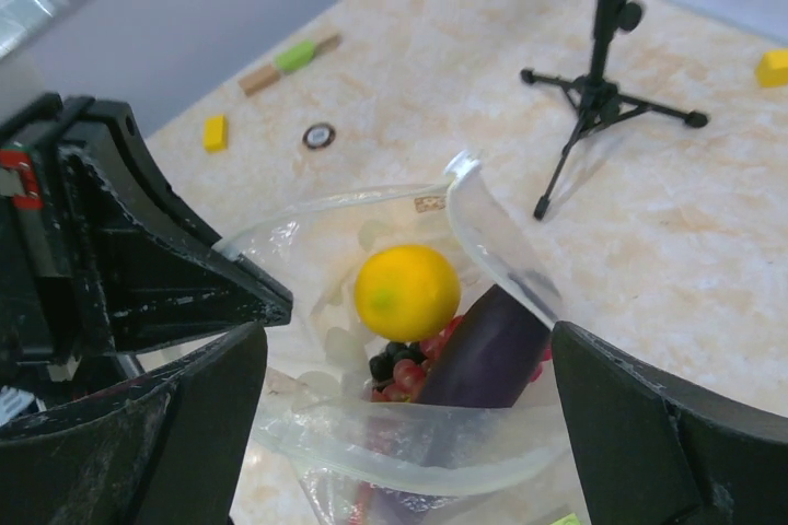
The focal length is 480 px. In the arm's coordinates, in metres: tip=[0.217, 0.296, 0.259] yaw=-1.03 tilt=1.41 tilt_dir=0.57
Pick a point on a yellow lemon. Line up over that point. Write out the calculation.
Yellow lemon: pixel (406, 290)
Spot straight below the gripper: (467, 457)
Offset right in the image ~ -0.021 m
Offset up in the image ~ 0.070 m
Image right, in the arm's axes = (cos(yaw), sin(yaw)) = (cos(-1.03), sin(-1.03)) = (0.515, -0.857)
Image up, in the arm's axes = (-sin(yaw), cos(yaw)) = (0.857, 0.515)
Move = offset right * image right + offset up * image up = -0.021 * (0.515, -0.857) + 0.070 * (0.857, 0.515) = (0.049, 0.054) m
New position = tip + move = (0.217, 0.296) + (0.049, 0.054) = (0.266, 0.350) m
Distance to move = sqrt(0.049**2 + 0.054**2) = 0.073 m
Lined up already (within 0.02 m)? 0.073 >= 0.02, so no
